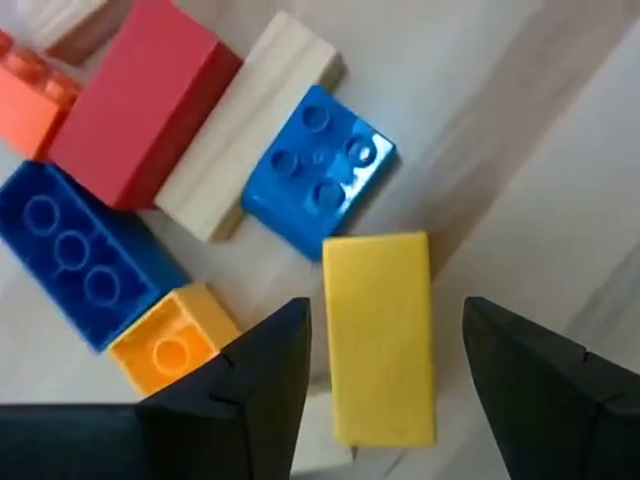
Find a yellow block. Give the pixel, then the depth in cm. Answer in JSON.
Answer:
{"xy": [375, 332], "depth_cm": 12.1}

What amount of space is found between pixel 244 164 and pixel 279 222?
0.022 metres

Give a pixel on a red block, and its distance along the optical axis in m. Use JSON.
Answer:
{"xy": [144, 99], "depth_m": 0.133}

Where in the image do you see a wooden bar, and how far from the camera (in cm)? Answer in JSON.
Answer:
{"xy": [250, 127], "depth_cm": 14.1}

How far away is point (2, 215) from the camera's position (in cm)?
15.2

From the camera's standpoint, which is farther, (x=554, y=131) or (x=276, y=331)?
(x=554, y=131)

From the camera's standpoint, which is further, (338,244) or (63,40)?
(63,40)

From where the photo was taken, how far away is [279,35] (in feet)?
0.451

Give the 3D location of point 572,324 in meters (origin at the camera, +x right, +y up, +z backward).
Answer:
(0.084, -0.028, -0.138)

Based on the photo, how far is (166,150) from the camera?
14.0cm

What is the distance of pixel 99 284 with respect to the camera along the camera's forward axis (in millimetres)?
149

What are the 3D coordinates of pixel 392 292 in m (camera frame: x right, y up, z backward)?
(0.020, -0.015, -0.119)

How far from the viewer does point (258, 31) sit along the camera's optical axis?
6.06 inches

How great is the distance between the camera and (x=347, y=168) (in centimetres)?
13.2

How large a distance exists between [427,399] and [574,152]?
0.299 ft

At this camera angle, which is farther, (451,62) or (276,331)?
(451,62)

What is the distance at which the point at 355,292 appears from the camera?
122mm

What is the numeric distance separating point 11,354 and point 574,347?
0.206 metres

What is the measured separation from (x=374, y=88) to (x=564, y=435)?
118 mm

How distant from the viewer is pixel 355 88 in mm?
148
